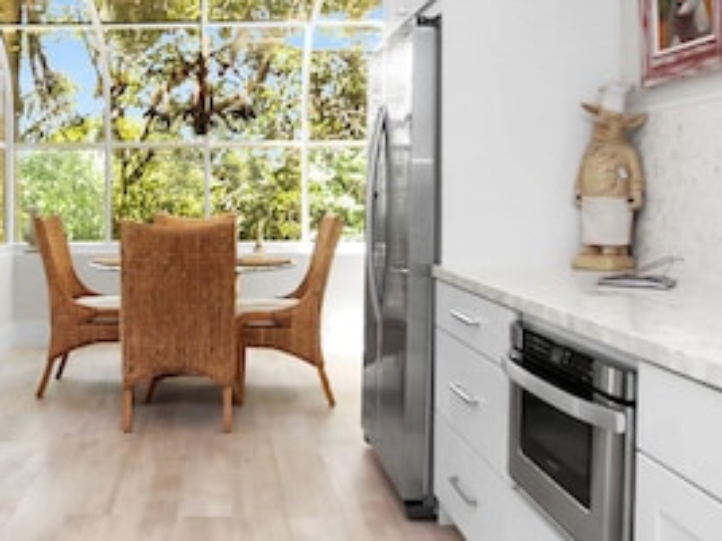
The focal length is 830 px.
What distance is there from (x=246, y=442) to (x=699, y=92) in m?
2.38

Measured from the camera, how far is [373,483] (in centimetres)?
348

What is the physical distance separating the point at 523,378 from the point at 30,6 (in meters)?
5.32

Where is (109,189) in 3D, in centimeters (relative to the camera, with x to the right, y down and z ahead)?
(-201, -63, 634)

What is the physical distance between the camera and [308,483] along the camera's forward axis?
135 inches

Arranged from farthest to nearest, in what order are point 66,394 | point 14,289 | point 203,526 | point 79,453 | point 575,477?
point 14,289 → point 66,394 → point 79,453 → point 203,526 → point 575,477

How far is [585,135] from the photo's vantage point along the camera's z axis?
3.08 m

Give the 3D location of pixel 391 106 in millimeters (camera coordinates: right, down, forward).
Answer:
(109, -652, 3305)

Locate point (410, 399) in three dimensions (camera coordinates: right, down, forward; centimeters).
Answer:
(15, 45, 315)

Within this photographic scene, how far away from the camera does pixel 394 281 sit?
3304mm

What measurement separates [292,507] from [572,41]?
194 centimetres

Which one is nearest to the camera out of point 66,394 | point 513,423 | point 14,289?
point 513,423

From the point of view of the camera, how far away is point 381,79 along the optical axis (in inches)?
140

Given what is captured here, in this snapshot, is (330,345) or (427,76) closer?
(427,76)

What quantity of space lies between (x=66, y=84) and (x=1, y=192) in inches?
39.6

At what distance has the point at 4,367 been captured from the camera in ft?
17.0

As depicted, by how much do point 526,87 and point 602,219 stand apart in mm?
534

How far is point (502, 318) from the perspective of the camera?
2389 millimetres

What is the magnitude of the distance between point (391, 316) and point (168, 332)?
45.6 inches

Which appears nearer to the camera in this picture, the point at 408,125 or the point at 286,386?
the point at 408,125

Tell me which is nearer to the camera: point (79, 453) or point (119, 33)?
point (79, 453)

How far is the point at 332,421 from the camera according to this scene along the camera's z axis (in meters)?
4.37

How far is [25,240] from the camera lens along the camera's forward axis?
6.21 meters
